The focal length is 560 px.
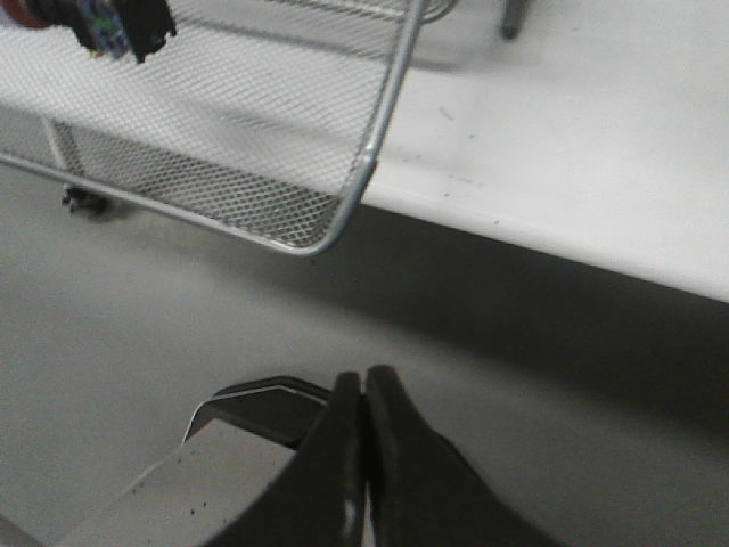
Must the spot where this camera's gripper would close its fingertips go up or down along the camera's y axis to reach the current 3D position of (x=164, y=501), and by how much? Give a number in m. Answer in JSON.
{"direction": "down", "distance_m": 0.254}

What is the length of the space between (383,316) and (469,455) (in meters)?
0.294

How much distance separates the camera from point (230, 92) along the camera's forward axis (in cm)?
36.6

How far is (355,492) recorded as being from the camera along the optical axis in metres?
0.071

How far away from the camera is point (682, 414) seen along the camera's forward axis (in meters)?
0.914

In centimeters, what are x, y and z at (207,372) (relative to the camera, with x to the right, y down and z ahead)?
(-32.0, 23.3, 117.5)

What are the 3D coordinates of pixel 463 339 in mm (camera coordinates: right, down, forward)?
(189, 145, 1037)

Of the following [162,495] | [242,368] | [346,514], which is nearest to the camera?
[346,514]

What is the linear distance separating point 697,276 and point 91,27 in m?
0.308

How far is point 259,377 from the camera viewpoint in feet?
3.738

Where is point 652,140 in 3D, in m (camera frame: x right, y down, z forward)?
(0.154, -0.063, 0.300)

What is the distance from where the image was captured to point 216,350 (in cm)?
117.7

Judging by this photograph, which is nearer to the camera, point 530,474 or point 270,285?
point 530,474

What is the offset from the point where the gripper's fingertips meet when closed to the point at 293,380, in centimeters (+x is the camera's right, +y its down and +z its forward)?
(-13.3, 19.7, 95.9)

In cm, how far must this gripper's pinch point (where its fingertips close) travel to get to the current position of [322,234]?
12.3

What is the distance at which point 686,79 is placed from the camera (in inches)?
11.90

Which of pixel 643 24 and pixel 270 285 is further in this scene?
pixel 270 285

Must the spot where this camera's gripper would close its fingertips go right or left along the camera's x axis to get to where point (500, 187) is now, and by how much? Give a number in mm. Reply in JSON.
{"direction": "right", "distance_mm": 75}

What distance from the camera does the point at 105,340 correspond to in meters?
1.255

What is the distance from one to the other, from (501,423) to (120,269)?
34.72 inches

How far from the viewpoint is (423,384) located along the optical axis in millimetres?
1045

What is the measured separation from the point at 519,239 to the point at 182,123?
0.745ft

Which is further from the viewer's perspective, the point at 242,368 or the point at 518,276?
the point at 242,368

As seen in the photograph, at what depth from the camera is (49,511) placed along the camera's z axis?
49.03 inches

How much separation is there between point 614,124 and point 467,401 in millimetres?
786

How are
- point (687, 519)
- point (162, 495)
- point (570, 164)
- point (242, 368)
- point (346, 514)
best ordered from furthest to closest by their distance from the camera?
point (242, 368), point (687, 519), point (162, 495), point (570, 164), point (346, 514)

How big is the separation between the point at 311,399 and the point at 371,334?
0.170m
